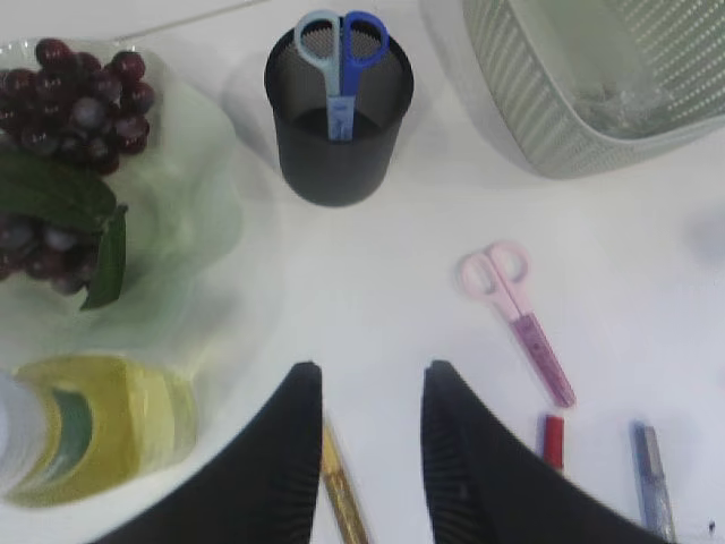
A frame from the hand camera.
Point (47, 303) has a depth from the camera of 358 millimeters.
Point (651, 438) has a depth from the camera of 366 millimeters.
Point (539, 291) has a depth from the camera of 394 millimeters.
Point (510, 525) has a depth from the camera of 64 millimeters.
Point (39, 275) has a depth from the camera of 318 millimeters.
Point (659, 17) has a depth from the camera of 446 millimeters.
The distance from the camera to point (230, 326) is 368 millimeters.
